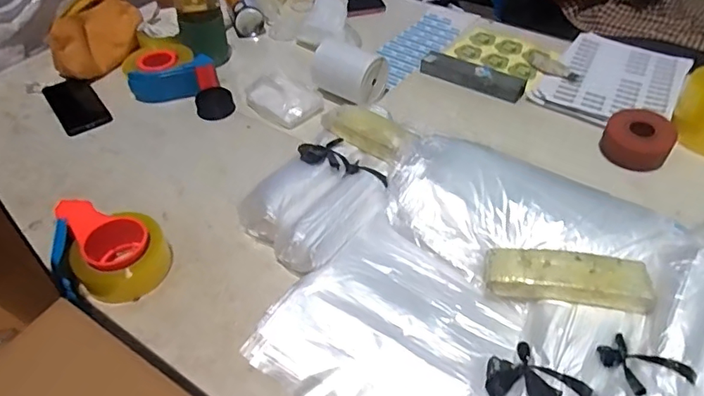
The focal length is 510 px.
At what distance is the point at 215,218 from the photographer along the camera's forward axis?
0.738 meters

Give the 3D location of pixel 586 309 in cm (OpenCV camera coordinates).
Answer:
(26.0, 12.3, 56.0)

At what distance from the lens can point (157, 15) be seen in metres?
1.068

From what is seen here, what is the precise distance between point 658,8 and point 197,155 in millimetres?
1137

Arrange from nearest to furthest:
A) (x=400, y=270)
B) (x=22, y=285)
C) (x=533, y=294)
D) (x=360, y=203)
(x=533, y=294) → (x=400, y=270) → (x=360, y=203) → (x=22, y=285)

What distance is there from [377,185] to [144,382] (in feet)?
1.275

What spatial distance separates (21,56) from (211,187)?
61.9 cm

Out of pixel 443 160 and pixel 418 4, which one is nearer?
pixel 443 160

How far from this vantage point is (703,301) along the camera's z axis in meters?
0.529

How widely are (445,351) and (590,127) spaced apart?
52.8cm

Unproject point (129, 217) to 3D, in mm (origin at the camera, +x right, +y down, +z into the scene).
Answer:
(-288, 25, 655)

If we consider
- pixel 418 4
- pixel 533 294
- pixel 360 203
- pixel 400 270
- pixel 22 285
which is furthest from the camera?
pixel 418 4

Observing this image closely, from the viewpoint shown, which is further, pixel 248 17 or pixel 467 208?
pixel 248 17

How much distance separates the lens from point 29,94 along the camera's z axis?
0.959 meters

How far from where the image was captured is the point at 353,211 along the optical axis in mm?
687

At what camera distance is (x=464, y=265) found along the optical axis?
0.616 m

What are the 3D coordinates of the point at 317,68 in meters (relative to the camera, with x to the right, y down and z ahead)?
(-0.062, -0.236, 0.925)

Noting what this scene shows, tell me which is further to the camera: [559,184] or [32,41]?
[32,41]

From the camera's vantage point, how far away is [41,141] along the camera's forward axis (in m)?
0.869

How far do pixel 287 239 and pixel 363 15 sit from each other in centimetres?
69.7

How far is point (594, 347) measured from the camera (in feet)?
1.717

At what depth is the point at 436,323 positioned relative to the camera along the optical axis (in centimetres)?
57.7

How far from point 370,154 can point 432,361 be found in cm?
33.6
